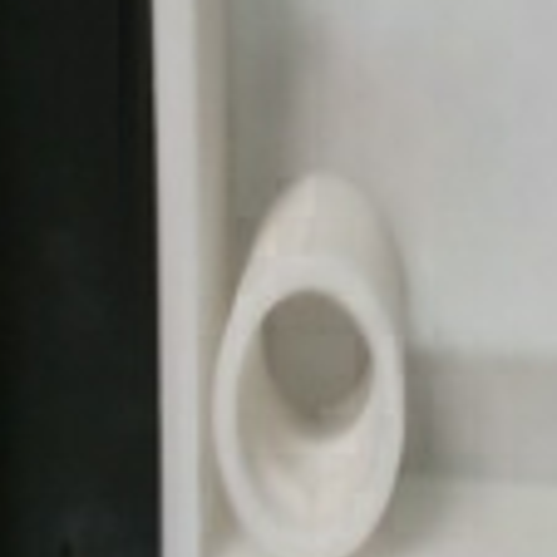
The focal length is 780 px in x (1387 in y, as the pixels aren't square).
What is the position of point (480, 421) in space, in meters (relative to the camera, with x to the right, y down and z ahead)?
(0.042, 0.017, 0.161)

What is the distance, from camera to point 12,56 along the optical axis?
159mm

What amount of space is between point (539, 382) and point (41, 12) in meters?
0.11

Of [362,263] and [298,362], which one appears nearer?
[362,263]

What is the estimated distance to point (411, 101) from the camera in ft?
0.49

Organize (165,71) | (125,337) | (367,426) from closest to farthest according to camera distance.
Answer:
(165,71), (367,426), (125,337)

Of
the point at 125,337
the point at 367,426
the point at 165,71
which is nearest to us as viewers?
the point at 165,71

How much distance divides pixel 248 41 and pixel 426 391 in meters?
0.06

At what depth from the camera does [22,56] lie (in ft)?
0.52

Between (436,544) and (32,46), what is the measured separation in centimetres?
9.6

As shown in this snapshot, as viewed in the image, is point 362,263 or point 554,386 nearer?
point 362,263

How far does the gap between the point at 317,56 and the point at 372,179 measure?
18mm

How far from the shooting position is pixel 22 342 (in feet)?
0.56

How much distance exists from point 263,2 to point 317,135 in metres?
0.02

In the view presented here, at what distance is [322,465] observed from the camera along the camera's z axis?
0.487 feet

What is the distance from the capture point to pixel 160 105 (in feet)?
0.42

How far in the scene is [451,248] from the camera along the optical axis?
154 mm

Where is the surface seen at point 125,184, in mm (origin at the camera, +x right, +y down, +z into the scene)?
(-31, -11, 162)

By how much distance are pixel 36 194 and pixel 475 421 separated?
0.308 feet

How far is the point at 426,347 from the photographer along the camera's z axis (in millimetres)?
159

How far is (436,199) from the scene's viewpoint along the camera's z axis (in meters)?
0.15

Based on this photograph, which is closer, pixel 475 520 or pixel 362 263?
pixel 362 263

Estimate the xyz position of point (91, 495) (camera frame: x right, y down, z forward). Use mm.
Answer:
(-40, 26, 177)
